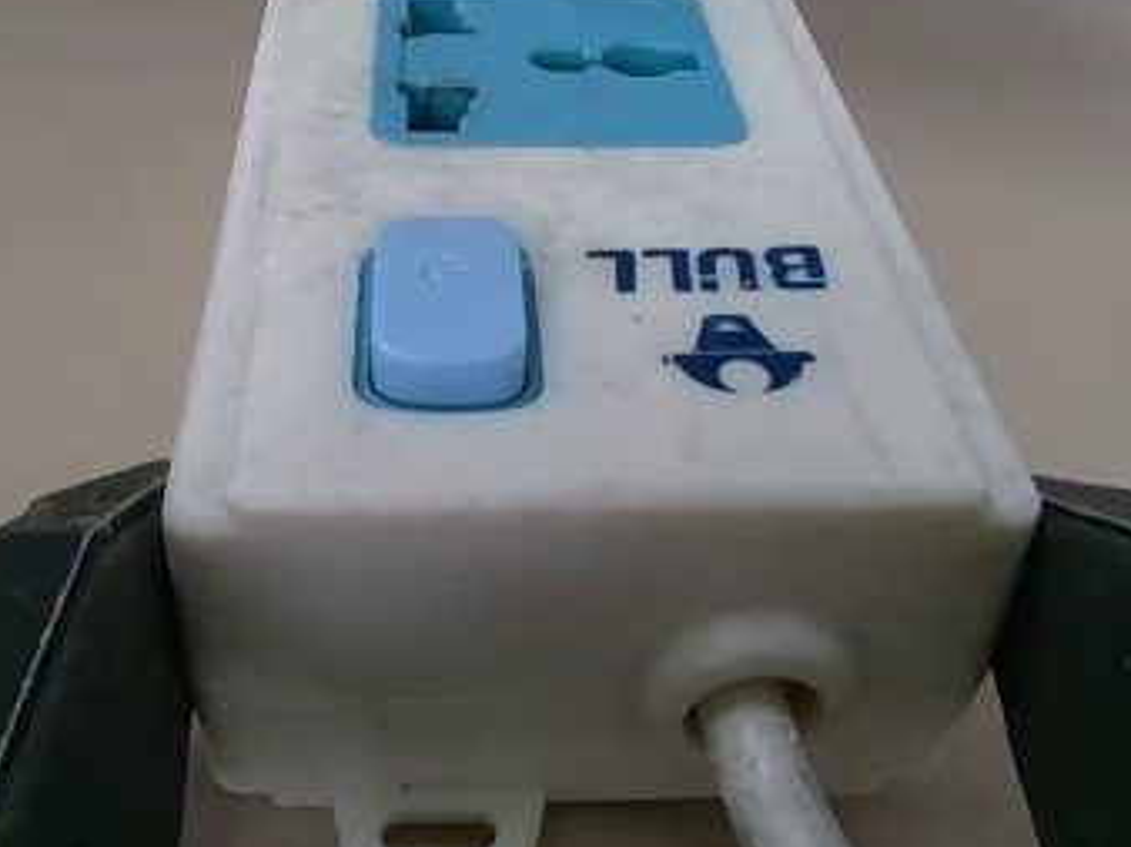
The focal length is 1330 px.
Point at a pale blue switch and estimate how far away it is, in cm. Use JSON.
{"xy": [440, 316], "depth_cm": 8.6}
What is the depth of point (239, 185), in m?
0.10
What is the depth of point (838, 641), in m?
0.09
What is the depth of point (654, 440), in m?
0.08
